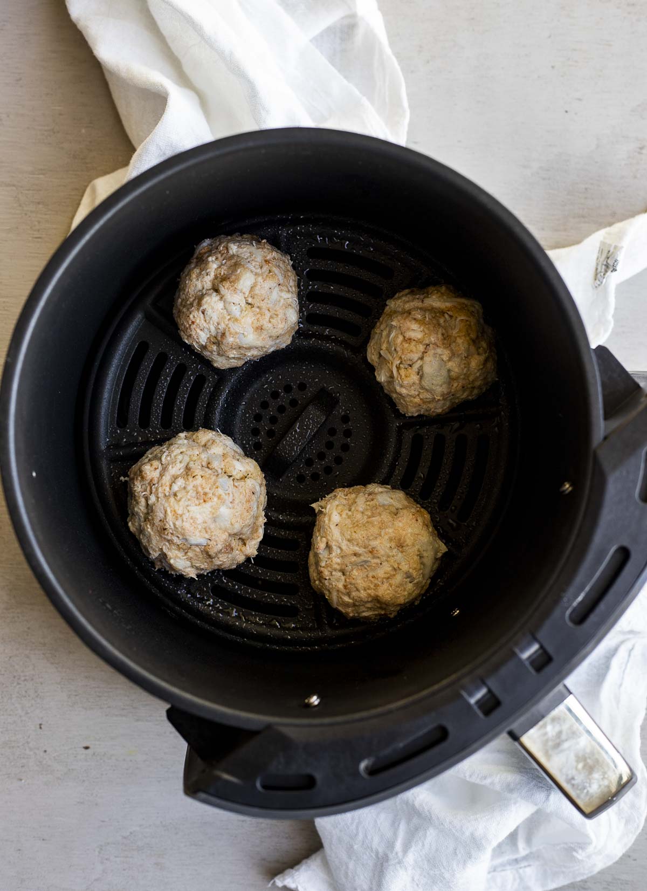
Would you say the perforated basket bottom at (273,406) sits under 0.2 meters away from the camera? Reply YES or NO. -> NO
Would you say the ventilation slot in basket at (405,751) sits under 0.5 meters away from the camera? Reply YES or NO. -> YES
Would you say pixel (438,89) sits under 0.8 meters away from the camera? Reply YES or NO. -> YES
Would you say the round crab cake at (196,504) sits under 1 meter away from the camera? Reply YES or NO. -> YES
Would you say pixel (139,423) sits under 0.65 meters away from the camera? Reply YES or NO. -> YES
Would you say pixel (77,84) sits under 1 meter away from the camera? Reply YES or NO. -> YES
